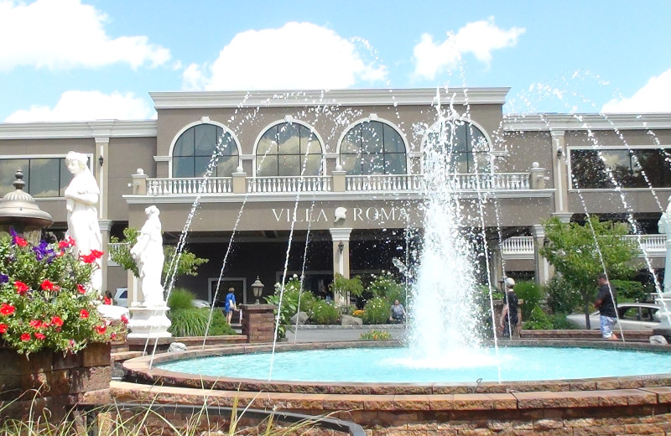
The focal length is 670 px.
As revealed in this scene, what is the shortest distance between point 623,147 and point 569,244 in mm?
14814

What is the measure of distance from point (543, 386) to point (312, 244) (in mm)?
27846

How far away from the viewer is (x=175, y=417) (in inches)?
200

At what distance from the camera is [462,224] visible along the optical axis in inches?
1051

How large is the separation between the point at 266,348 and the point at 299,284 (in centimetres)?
1582

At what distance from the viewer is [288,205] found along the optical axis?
26.9 metres

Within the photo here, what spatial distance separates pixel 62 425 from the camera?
4.55 m

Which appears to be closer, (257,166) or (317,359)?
(317,359)

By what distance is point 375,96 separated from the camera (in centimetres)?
3130

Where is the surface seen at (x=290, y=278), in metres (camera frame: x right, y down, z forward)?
(-2.16, 2.93, 32.28)

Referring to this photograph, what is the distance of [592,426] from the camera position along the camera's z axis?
16.6 feet

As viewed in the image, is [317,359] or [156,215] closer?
[317,359]

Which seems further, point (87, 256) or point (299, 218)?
point (299, 218)

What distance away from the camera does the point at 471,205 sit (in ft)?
87.8

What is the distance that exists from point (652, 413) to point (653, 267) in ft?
96.3

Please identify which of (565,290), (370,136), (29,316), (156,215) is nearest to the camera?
(29,316)

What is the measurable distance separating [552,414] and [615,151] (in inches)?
1255

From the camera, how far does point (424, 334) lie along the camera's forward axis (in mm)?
10438

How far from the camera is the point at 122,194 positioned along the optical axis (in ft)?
107

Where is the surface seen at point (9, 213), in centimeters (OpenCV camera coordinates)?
(-491, -7, 1011)

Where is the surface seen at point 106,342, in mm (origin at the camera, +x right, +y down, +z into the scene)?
(-1781, 971, 5223)

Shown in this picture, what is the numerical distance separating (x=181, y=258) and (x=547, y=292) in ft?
42.6

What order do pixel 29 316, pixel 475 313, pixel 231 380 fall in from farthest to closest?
1. pixel 475 313
2. pixel 231 380
3. pixel 29 316
